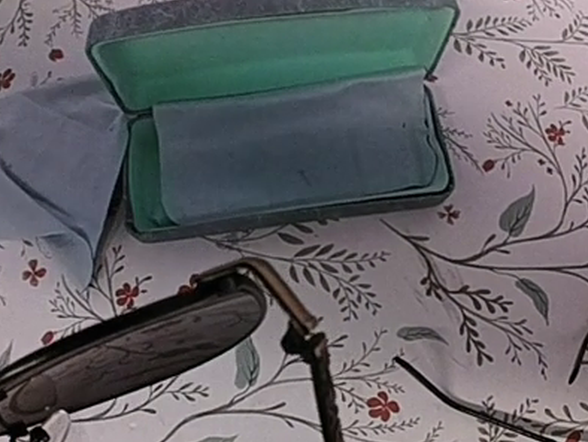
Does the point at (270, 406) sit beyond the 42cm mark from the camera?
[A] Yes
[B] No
B

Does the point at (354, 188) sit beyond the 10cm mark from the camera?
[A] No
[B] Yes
B

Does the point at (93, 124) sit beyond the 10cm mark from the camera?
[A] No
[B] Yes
B

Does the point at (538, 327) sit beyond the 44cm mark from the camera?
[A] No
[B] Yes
A

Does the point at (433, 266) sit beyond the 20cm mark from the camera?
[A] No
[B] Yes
B

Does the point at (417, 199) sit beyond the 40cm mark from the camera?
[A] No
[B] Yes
A

